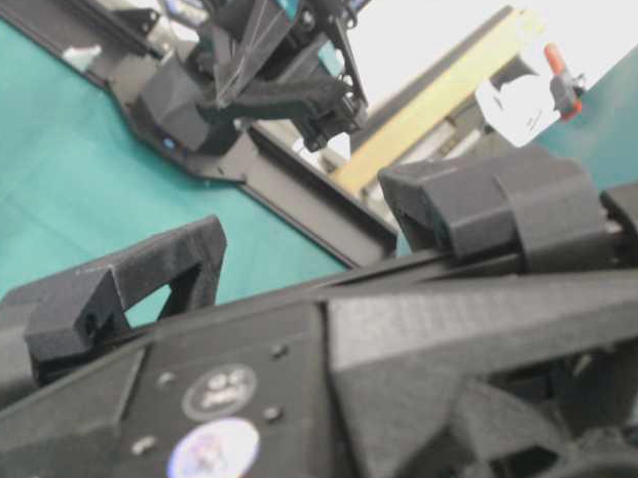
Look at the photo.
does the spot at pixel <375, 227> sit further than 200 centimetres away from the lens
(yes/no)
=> no
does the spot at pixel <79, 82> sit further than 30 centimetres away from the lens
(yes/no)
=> yes
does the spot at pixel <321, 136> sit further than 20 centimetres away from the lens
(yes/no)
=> yes
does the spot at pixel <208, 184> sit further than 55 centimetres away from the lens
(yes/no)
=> yes
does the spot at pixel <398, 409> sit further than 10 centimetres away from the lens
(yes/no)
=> no
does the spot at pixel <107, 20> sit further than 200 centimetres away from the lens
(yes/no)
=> no
